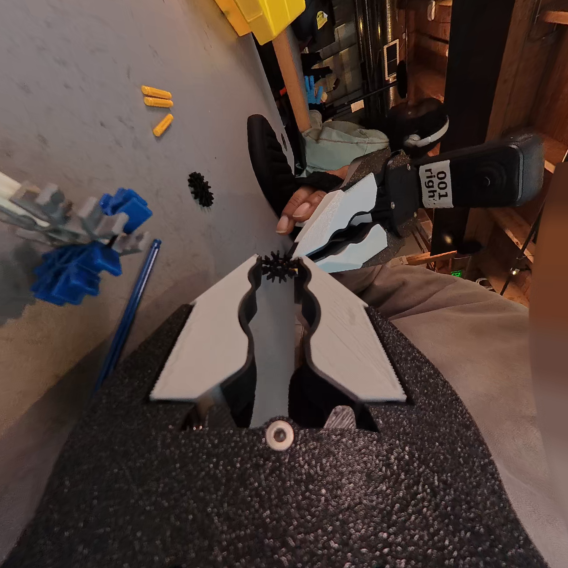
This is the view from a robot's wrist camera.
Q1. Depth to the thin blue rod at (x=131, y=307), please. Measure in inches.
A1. The depth is 3.7 in.

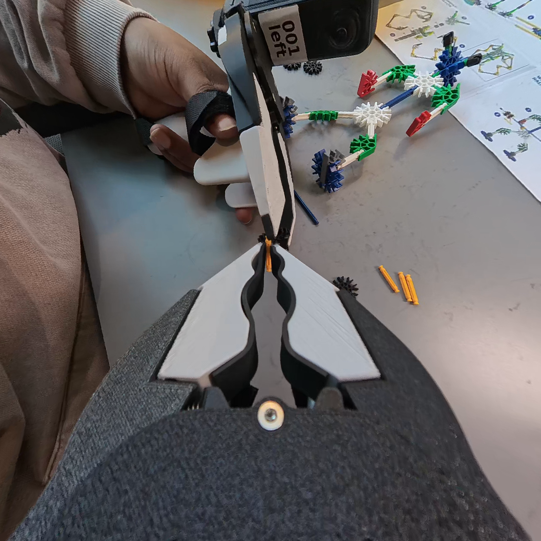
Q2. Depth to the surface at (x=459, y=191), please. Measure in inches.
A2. The depth is 8.8 in.

